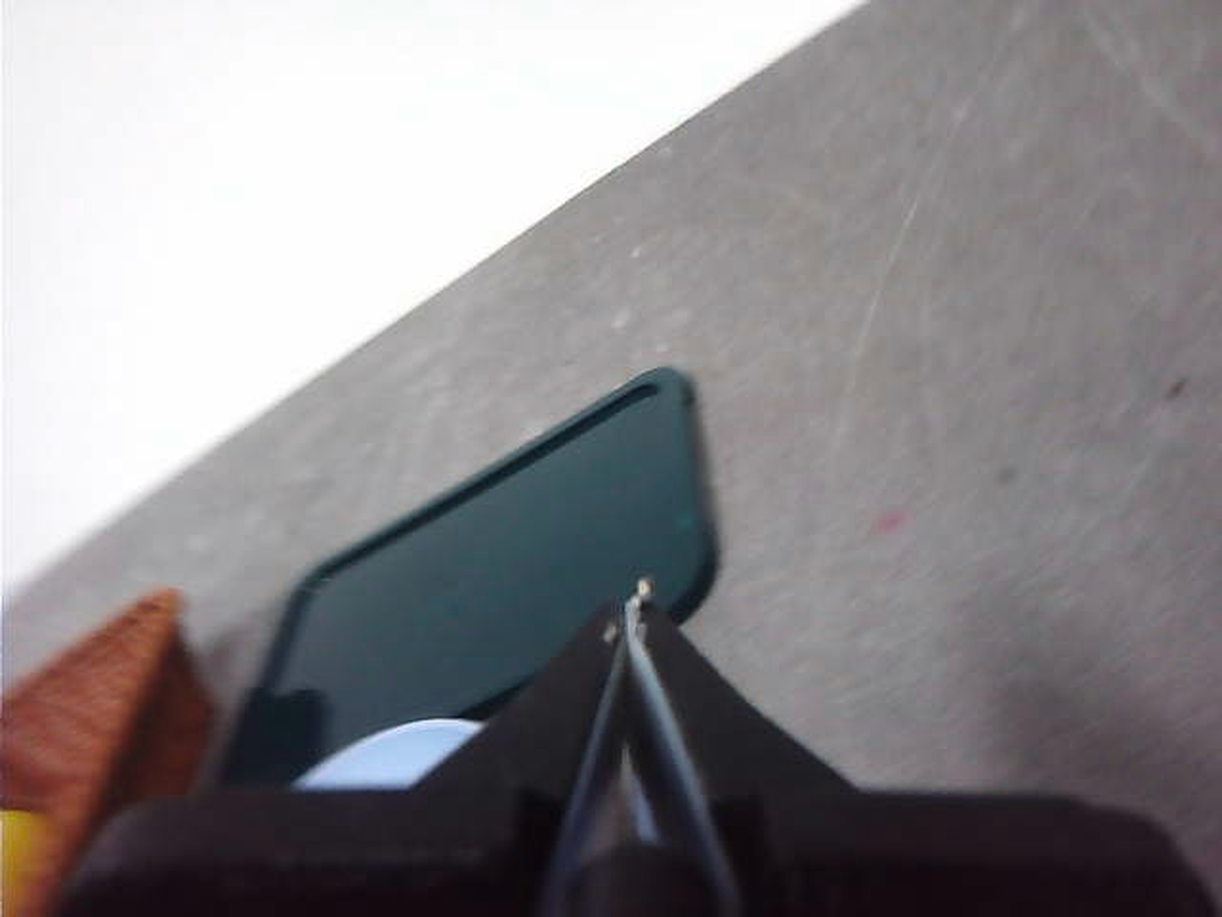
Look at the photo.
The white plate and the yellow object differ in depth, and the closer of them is the white plate.
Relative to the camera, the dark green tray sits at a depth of 0.388 meters.
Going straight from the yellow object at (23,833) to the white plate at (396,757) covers 0.244 meters.
